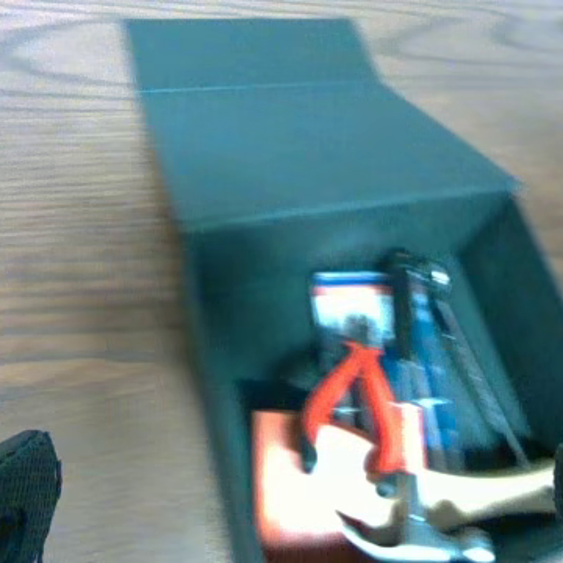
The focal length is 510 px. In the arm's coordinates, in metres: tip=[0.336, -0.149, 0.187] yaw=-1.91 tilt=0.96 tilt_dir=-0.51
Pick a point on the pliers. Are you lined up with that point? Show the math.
Pliers: pixel (362, 362)
Spot straight below the gripper: (215, 515)
Gap right in the image ≈ 0.068 m
Gap up in the image ≈ 0.075 m
Image right, in the arm's axes = (cos(yaw), sin(yaw)) = (cos(-1.91), sin(-1.91)) = (-0.333, -0.943)
Image up, in the arm's axes = (-sin(yaw), cos(yaw)) = (0.943, -0.333)
Move = gap right × image right + gap up × image up = 0.068 × (-0.333, -0.943) + 0.075 × (0.943, -0.333) = (0.048, -0.089) m
Target = tip + move = (0.336, -0.149) + (0.048, -0.089) = (0.384, -0.238) m
Distance to move = √(0.048² + (-0.089)²) = 0.101 m
Lined up (within 0.02 m)? 0.101 ≥ 0.02, so no
